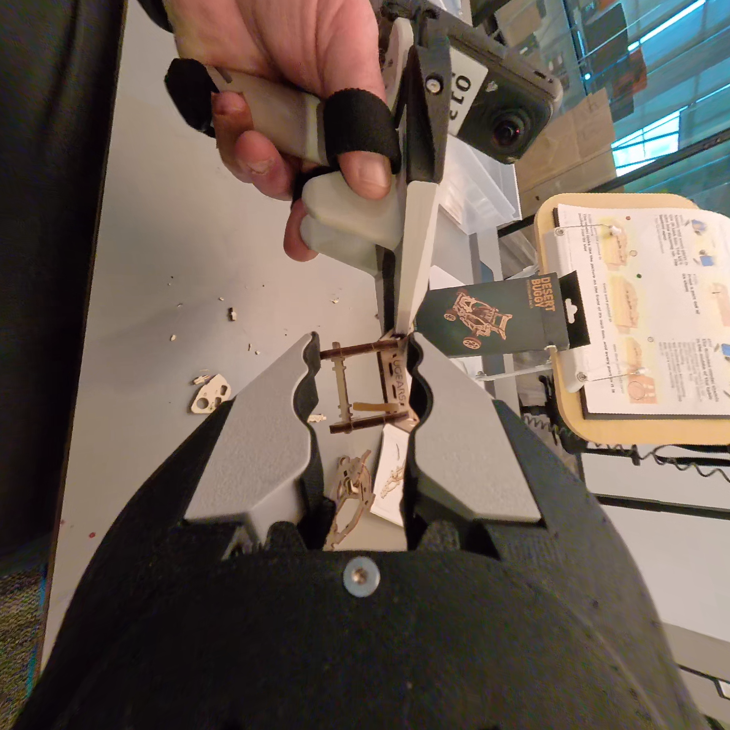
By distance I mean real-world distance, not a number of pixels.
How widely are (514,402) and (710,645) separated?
5.07m

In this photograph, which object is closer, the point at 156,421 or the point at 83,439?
the point at 83,439

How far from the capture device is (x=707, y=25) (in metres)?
3.81

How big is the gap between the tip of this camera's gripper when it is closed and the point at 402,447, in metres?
0.25

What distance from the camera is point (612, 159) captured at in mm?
2699

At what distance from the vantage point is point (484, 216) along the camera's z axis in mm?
573

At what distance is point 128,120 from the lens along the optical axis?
21.4 cm

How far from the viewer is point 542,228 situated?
1.376 feet

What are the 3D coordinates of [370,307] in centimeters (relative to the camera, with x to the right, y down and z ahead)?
(0.6, -7.1, 37.5)

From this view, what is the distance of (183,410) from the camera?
212 mm

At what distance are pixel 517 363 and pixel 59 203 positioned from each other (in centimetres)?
312.8

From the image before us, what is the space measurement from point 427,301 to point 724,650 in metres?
5.50

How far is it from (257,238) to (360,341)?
0.15 metres

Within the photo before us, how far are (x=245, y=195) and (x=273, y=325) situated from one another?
118 mm

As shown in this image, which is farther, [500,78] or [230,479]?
[500,78]

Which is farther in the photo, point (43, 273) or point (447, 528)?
point (43, 273)

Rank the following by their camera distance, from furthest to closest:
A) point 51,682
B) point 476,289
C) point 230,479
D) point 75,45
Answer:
point 476,289 → point 75,45 → point 230,479 → point 51,682

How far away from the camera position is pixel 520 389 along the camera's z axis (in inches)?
111.78

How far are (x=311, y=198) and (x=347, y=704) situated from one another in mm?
152

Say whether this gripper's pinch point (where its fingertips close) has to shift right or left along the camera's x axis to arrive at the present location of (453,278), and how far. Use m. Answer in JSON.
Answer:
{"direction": "right", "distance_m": 0.160}

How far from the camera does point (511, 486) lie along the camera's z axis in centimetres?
6.8

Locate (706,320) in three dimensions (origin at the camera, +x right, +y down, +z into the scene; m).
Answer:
(0.436, -0.057, 0.391)

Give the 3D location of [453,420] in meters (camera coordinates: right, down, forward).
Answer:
(0.025, 0.015, 0.085)

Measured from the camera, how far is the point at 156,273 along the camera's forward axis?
0.21 m

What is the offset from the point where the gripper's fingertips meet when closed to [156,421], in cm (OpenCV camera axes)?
(-13.6, 5.1, 4.7)

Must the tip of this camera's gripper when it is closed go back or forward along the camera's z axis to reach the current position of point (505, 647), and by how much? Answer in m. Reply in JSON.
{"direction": "back", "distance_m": 0.110}

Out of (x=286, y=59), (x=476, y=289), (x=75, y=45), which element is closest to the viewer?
(x=286, y=59)
